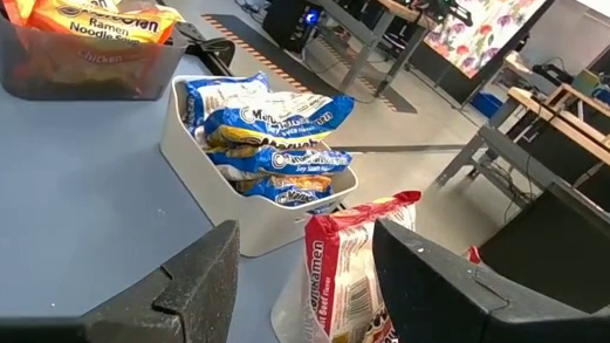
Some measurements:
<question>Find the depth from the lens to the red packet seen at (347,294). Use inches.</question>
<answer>about 11.1 in</answer>
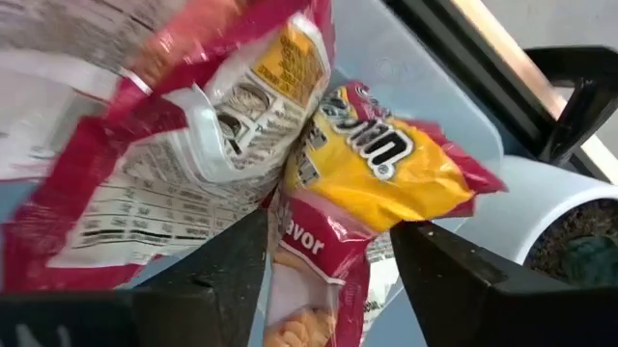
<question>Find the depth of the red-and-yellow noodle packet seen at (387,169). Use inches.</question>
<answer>about 3.7 in</answer>
